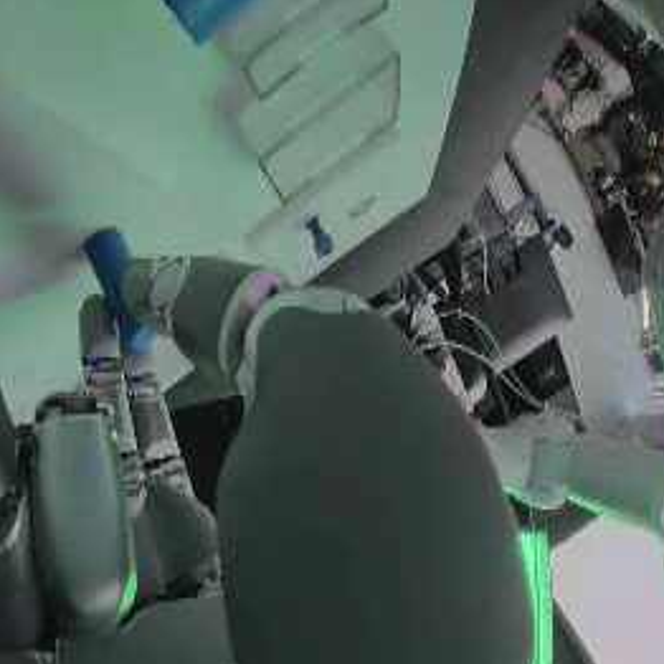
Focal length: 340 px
Question: For this image, determine the depth of pixel (525, 472). Reply in plain English.
Answer: Depth: 44 cm.

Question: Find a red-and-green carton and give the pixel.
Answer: This image doesn't seem to have a red-and-green carton in it.

Question: Depth of the small blue peg at (107, 259) from the viewer? Reply in plain English.
Answer: About 11 cm.

